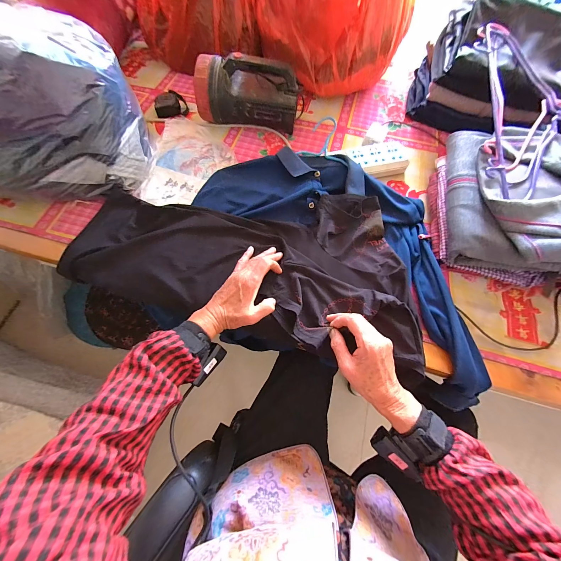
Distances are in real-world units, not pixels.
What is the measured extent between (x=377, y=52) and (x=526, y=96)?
0.324m

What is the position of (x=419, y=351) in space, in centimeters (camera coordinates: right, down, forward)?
(22.1, 11.3, 40.2)

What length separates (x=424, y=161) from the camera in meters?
0.606

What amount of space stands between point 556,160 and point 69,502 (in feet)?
2.622

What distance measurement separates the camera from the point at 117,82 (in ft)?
1.548

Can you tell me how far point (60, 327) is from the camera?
102.2cm

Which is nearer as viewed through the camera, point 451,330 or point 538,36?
point 451,330

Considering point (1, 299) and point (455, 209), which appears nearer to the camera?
point (455, 209)

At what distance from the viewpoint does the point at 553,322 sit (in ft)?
1.452

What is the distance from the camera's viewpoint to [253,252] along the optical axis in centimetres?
47.9

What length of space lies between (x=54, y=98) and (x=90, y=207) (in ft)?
0.609

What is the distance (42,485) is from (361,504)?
38.0cm

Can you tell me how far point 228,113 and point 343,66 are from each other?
0.295 m

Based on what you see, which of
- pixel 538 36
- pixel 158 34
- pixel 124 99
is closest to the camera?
pixel 124 99

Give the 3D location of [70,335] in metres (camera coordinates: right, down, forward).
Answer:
(-0.879, 0.228, 1.059)

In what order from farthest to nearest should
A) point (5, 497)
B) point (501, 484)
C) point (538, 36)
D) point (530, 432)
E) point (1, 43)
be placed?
1. point (530, 432)
2. point (538, 36)
3. point (1, 43)
4. point (501, 484)
5. point (5, 497)

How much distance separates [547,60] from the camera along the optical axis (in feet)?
1.805

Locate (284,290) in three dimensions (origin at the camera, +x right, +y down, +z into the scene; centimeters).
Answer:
(0.7, 1.8, 45.4)

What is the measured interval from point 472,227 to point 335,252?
9.02 inches

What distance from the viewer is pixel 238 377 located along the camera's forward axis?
3.424 ft

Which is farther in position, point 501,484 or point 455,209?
point 455,209

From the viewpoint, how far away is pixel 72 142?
43.8 centimetres

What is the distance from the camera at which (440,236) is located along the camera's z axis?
482 mm
